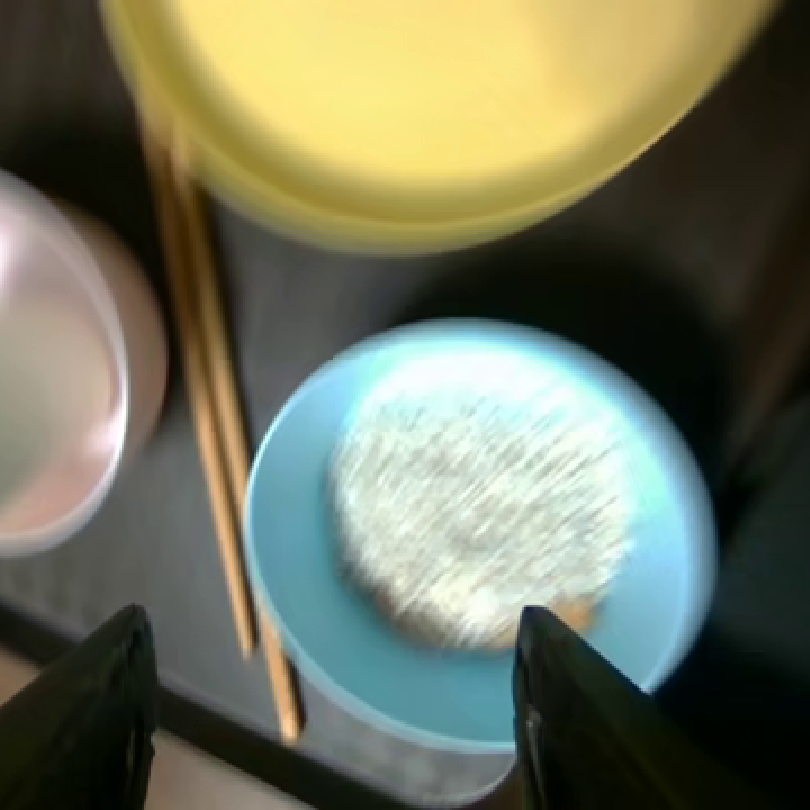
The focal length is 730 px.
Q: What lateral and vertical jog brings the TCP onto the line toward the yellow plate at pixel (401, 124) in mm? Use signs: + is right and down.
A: 21, -56
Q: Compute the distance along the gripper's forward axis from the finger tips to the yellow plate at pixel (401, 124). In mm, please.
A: 158
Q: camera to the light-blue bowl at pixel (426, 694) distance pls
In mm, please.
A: 234
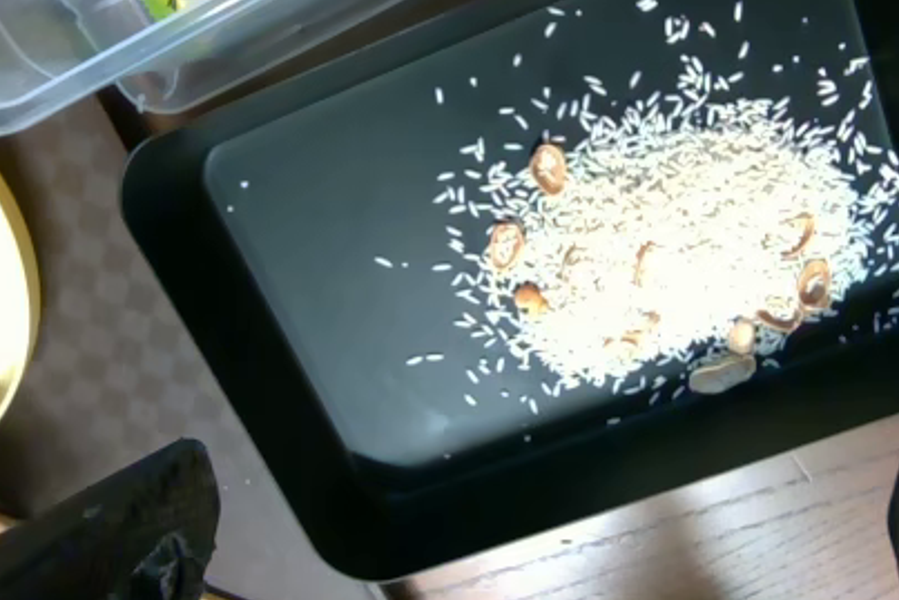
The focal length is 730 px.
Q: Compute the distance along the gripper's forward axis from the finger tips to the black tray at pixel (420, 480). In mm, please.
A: 171
